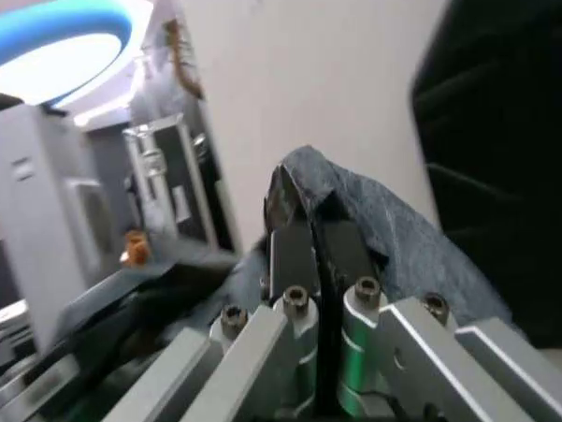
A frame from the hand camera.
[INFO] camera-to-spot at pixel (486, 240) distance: 13.5 in
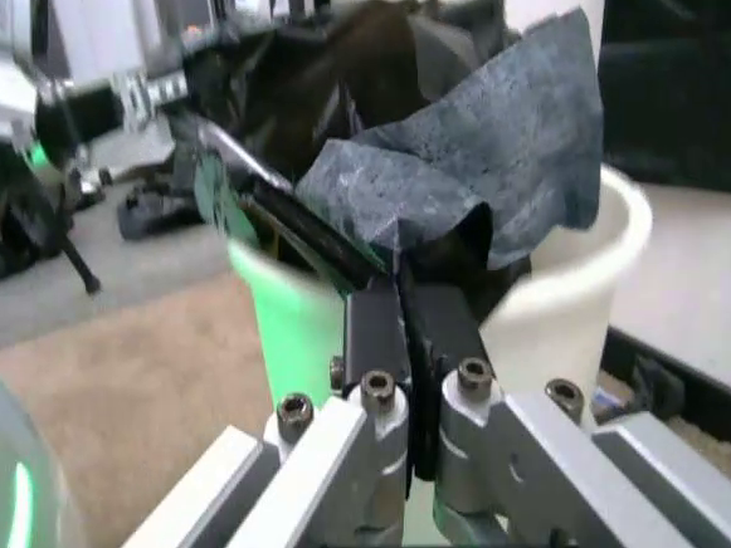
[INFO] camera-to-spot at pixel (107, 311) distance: 32.8 in
